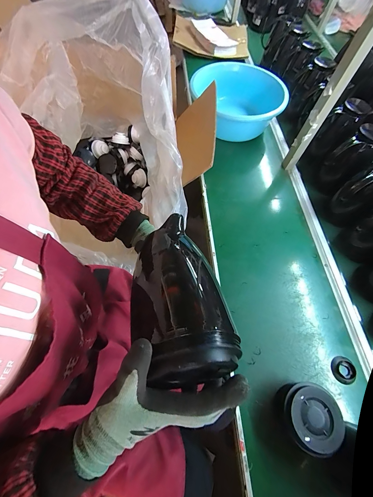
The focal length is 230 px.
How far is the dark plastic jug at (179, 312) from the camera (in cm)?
31.6
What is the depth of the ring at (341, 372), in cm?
55.4
